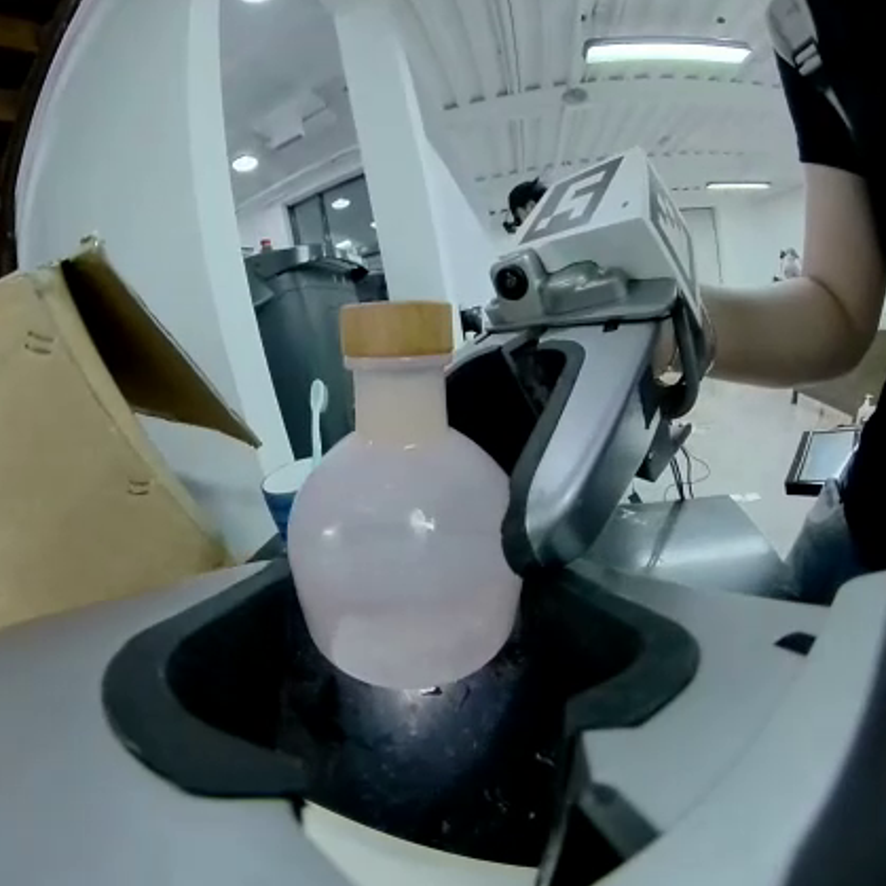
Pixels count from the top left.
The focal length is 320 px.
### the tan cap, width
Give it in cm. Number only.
1.1

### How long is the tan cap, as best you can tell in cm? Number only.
2.4

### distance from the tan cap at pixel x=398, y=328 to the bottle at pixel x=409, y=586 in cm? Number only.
5.4

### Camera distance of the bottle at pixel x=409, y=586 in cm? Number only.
6.2

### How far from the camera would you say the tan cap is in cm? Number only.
6.4

